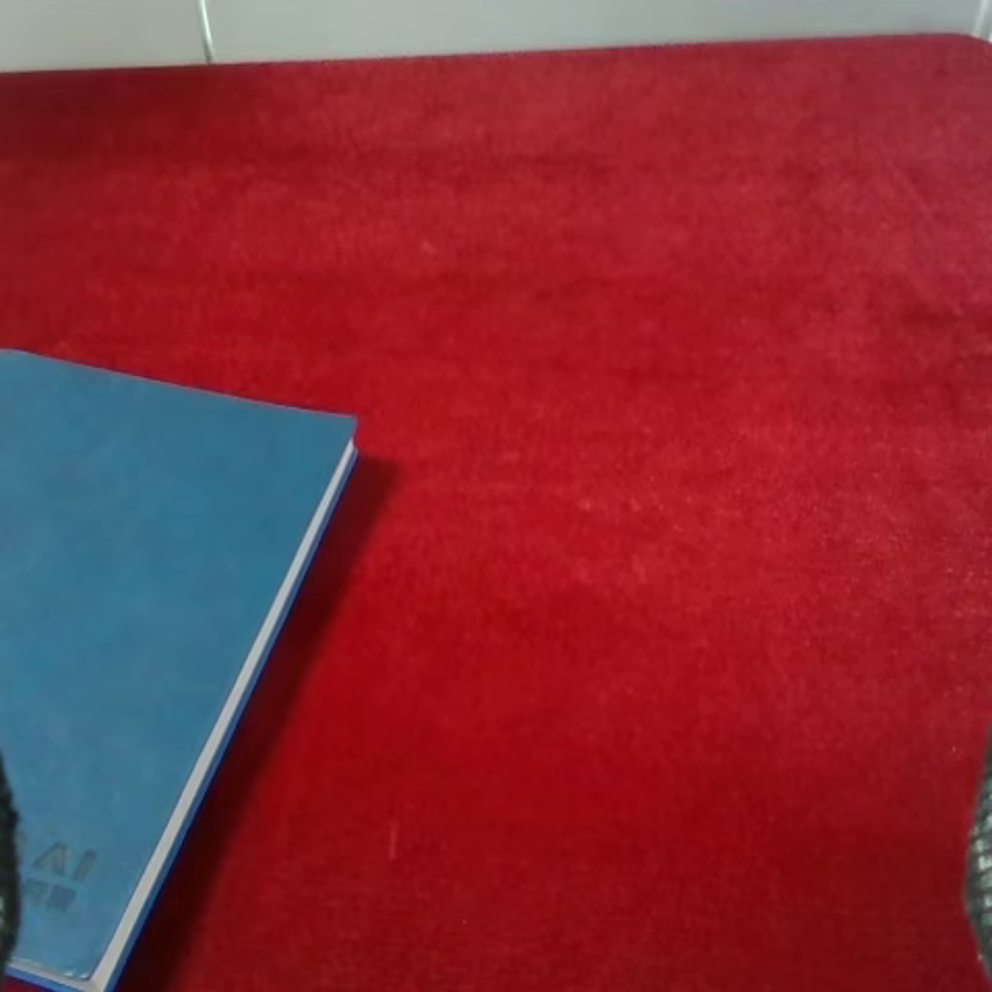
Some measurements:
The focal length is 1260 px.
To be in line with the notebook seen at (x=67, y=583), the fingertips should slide 12.4 centimetres left.
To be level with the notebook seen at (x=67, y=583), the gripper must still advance 28.3 centimetres.
